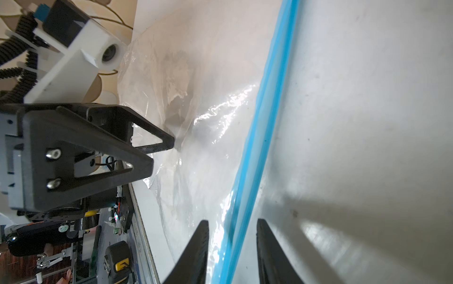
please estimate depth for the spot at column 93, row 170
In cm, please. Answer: 17.5 cm
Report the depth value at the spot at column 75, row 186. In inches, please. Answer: 4.9 in
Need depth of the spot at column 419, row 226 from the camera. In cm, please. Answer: 6.2 cm
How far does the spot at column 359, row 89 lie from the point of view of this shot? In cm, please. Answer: 7.6 cm
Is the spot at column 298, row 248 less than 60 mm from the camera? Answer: No
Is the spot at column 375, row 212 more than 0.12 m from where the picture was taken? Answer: No
